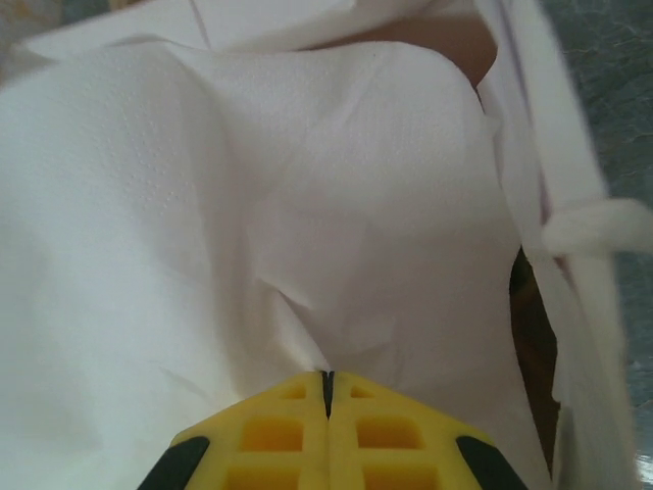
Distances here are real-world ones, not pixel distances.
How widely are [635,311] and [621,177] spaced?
0.278 feet

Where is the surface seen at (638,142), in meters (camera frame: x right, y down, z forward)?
(0.193, -0.062, 0.248)

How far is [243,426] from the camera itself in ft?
0.222

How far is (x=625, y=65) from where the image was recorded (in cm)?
25.3

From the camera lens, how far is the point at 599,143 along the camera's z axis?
25.8 centimetres

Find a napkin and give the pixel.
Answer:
(204, 204)

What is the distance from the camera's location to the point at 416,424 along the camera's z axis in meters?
0.068

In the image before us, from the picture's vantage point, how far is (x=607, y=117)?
0.257 metres

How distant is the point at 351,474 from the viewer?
0.178 feet

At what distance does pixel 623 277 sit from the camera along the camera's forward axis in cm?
24.8

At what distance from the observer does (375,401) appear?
0.075 m

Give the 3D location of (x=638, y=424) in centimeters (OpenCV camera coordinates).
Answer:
(18.8, 11.1, 24.1)

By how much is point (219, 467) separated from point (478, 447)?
0.038 meters
